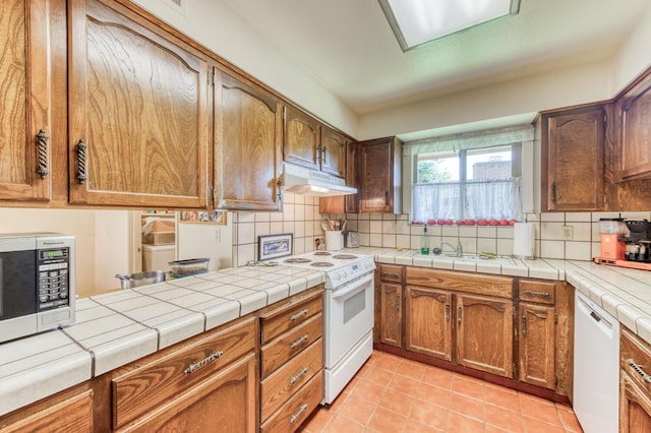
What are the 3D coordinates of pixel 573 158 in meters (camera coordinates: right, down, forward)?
(1.75, -0.41, 1.86)

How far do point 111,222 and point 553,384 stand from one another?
3163mm

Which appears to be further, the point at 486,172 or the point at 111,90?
the point at 486,172

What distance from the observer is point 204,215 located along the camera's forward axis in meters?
1.87

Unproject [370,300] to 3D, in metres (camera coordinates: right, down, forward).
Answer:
(0.38, 0.71, 2.23)

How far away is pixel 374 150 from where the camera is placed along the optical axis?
106 inches

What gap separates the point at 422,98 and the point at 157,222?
244 cm

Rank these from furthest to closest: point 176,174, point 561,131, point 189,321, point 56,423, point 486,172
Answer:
1. point 486,172
2. point 561,131
3. point 176,174
4. point 189,321
5. point 56,423

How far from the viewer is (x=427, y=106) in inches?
93.4

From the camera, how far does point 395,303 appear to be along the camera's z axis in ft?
7.41

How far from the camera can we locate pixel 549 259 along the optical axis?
2109 millimetres

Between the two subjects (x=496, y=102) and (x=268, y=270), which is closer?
(x=268, y=270)

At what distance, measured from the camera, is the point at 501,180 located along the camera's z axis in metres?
2.38

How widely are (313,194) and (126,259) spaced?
145cm

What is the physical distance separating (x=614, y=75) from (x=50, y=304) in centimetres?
309

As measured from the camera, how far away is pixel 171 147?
1.18 metres

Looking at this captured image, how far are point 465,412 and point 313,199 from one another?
77.7 inches

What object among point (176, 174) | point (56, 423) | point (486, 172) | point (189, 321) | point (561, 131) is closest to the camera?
point (56, 423)

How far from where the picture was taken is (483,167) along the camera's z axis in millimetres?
2480

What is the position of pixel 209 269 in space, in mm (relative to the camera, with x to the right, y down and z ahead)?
(-785, 360, 1778)

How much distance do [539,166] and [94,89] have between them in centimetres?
271

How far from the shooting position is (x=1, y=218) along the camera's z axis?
1.35 m

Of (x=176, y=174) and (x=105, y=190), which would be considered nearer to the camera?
(x=105, y=190)
